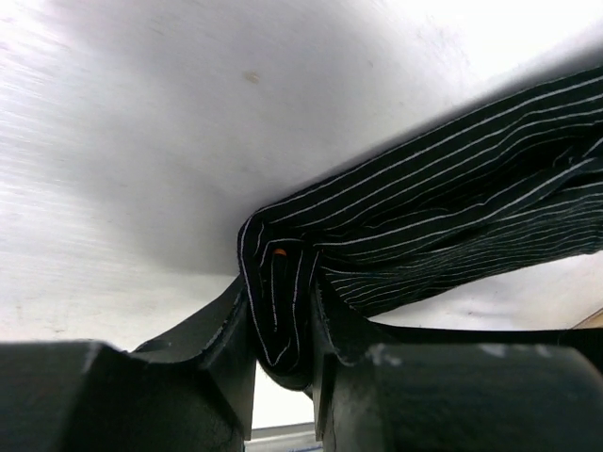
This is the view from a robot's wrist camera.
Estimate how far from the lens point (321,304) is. About 10.1 cm
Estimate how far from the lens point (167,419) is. About 5.5 cm
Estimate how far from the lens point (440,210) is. About 14.0 cm
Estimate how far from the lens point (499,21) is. About 9.7 cm
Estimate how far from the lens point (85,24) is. About 7.3 cm
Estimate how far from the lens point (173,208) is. About 11.4 cm
